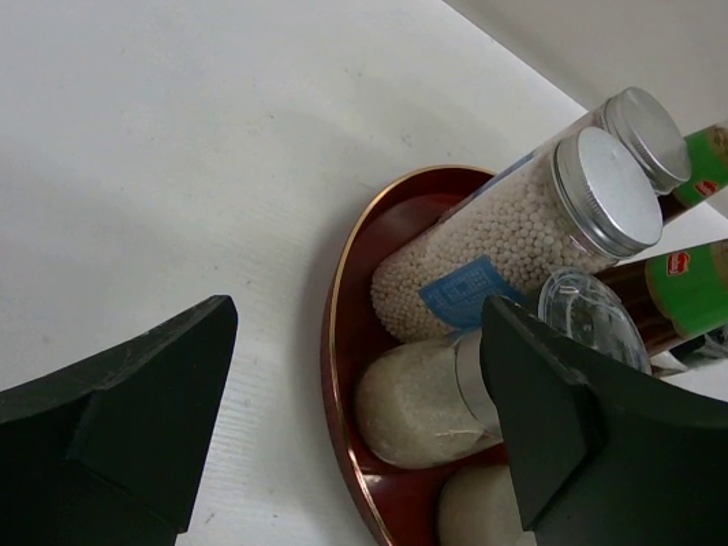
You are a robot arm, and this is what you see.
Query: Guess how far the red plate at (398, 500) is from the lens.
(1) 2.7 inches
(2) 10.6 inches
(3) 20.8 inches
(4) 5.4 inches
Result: (2) 10.6 inches
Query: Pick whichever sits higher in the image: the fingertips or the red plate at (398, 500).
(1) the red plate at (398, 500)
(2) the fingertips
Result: (2) the fingertips
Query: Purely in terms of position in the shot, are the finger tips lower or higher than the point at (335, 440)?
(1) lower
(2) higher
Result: (2) higher
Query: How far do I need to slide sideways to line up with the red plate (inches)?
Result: 0.7 inches to the right
